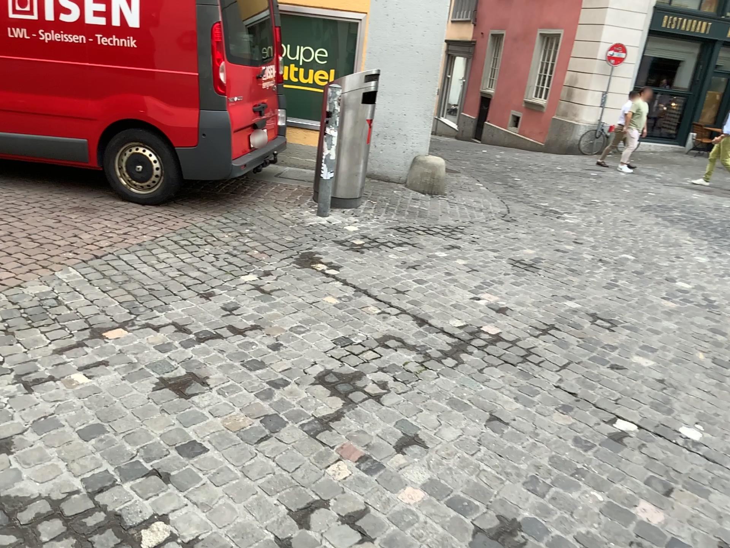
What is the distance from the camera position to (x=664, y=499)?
2.23m

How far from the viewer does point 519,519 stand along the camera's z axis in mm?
2062

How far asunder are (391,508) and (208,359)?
4.05 feet

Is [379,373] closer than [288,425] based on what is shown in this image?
No

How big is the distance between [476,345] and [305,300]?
1.07 m

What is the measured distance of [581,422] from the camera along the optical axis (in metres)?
2.68

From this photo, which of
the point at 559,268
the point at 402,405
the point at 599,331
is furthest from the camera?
the point at 559,268

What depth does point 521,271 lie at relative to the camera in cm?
463

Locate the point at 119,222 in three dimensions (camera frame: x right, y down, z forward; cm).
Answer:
(-187, -40, 474)

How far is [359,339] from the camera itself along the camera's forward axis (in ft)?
10.7

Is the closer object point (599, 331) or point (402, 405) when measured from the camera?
point (402, 405)

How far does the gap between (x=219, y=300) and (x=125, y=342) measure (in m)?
0.72

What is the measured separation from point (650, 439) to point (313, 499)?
4.97 ft

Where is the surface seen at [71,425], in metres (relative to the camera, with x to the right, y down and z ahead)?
(-1.09, 0.57, 2.30)

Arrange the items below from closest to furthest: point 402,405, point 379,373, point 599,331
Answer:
1. point 402,405
2. point 379,373
3. point 599,331

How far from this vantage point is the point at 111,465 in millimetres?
2115

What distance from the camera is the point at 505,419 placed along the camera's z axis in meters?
2.64

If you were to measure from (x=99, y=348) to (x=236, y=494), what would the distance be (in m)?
1.24

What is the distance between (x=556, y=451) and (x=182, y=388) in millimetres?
1588

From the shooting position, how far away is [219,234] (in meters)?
4.79

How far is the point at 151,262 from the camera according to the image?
4.02 m

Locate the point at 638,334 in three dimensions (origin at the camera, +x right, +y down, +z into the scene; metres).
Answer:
(1.71, 0.36, 3.70)

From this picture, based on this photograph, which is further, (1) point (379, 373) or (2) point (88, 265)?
(2) point (88, 265)
